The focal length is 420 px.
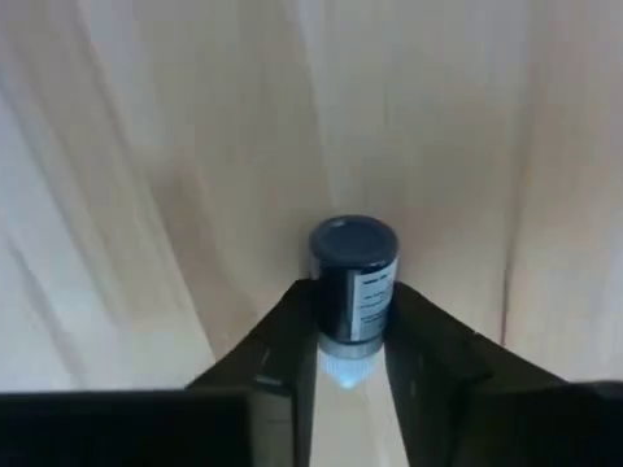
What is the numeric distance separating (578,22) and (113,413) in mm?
91

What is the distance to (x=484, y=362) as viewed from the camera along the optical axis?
64 millimetres

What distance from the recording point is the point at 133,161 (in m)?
0.096

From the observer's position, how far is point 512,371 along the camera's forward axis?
2.41 inches

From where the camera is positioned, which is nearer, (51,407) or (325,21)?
(51,407)

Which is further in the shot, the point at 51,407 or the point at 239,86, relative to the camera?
the point at 239,86

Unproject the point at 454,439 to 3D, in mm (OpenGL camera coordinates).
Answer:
(22, -31, -63)

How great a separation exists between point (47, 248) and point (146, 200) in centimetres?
3.3

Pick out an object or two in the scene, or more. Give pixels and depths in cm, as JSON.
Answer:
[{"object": "dark little bottle", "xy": [351, 297], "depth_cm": 8.7}]

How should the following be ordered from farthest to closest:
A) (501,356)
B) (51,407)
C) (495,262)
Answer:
(495,262), (501,356), (51,407)

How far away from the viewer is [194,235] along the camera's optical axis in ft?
0.341

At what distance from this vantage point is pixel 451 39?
7.7 centimetres

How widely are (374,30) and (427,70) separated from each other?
13mm

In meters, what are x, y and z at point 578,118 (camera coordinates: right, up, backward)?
(0.052, 0.023, -0.082)

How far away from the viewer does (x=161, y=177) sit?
0.097m

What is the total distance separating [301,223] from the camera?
9.9cm

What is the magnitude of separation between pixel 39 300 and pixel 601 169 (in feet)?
0.473

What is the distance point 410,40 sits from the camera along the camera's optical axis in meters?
0.078
